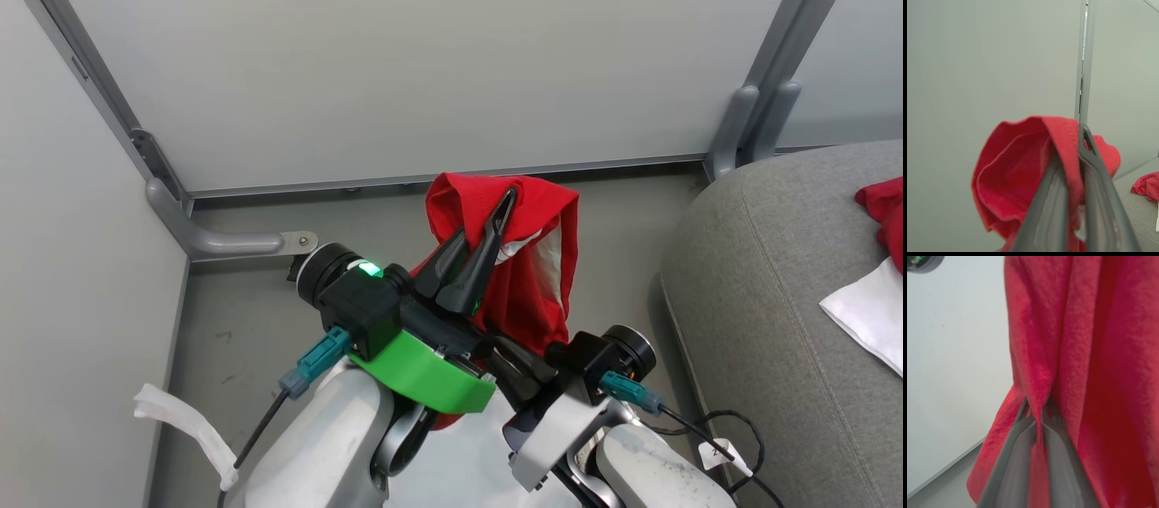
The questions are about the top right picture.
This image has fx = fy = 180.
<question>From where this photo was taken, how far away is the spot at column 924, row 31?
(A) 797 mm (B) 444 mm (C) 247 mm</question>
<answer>(B) 444 mm</answer>
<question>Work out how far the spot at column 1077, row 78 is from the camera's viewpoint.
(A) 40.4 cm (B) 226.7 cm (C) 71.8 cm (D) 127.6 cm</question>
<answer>(C) 71.8 cm</answer>
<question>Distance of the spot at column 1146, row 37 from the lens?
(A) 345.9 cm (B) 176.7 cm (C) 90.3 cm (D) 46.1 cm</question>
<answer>(C) 90.3 cm</answer>
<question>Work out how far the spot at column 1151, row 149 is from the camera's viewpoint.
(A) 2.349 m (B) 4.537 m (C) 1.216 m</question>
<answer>(C) 1.216 m</answer>
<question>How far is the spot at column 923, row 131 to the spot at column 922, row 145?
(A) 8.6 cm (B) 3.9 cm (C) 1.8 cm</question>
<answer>(B) 3.9 cm</answer>
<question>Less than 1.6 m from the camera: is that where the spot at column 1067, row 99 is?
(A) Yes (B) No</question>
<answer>(A) Yes</answer>
